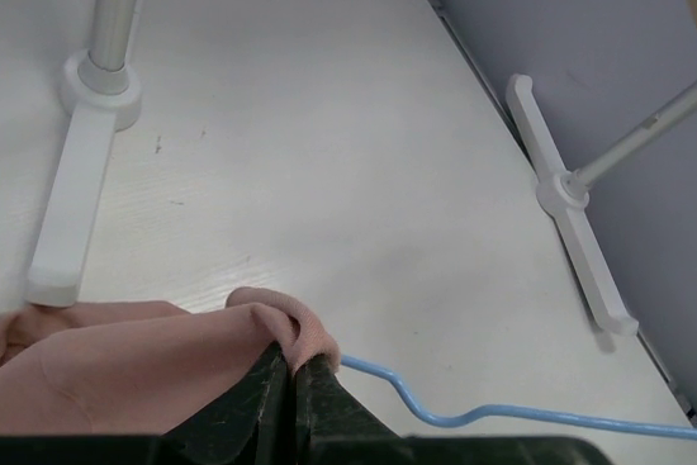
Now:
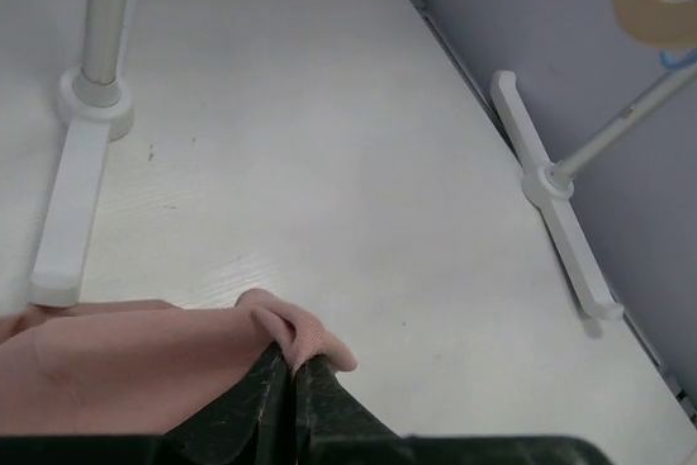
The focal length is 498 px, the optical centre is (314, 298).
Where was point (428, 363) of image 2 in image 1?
[440, 374]
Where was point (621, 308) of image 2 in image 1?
[636, 323]
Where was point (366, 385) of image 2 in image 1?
[376, 397]
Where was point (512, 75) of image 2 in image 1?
[528, 79]
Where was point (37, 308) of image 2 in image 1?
[33, 307]
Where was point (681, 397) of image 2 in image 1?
[690, 415]
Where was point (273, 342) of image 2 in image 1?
on the gripper
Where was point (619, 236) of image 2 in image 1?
[632, 248]
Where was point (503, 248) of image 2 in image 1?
[517, 257]
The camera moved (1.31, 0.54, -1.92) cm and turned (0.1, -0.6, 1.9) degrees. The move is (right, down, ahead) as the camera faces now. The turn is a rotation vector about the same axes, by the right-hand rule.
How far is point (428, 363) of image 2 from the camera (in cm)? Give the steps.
Same point in image 1: (440, 374)
Lens distortion: small
Without the rotation = (440, 374) rotated by (-0.1, 0.6, -1.9) degrees = (448, 371)
Shift in x = 448 - 428 = 20 px
Pixels from centre = 448 - 314 = 134 px
Depth = (focal length * move right - pixels from centre * move ahead) / shift = (498 * 1.31 - 134 * (-1.92)) / 20 = (652.38 - (-257.28)) / 20 = 909.66 / 20 = 45.5 cm
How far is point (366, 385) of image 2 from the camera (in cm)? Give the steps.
Same point in image 1: (376, 397)
Lens distortion: small
Without the rotation = (376, 397) rotated by (-0.1, 0.6, -1.9) degrees = (385, 396)
Shift in x = 385 - 366 = 19 px
Pixels from centre = 385 - 314 = 71 px
Depth = (focal length * move right - pixels from centre * move ahead) / shift = (498 * 1.31 - 71 * (-1.92)) / 19 = (652.38 - (-136.32)) / 19 = 788.7 / 19 = 41.5 cm
